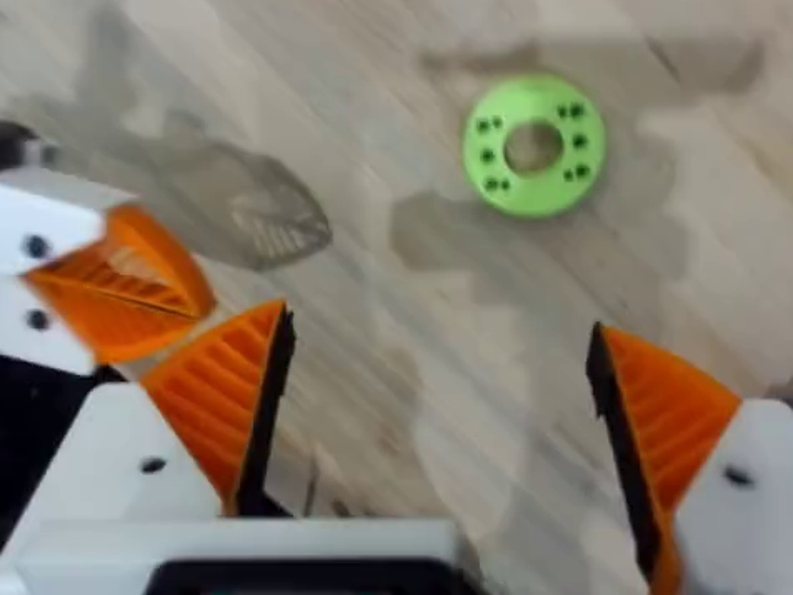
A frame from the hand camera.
<question>Kindly provide the distance between the small black screw near [37, 320] and the lime-green disc near [530, 100]. In millimetres, please. A rough figure will do.</question>
<answer>My estimate is 288 millimeters.</answer>
<question>gripper aperture needed for the lime-green disc near [530, 100]? In millimetres, please. A rough figure will do.</question>
<answer>88 millimeters, roughly.</answer>
<question>Depth estimate for the small black screw near [37, 320], please. In millimetres, please. A rough figure will do.</question>
<answer>Around 272 millimeters.</answer>
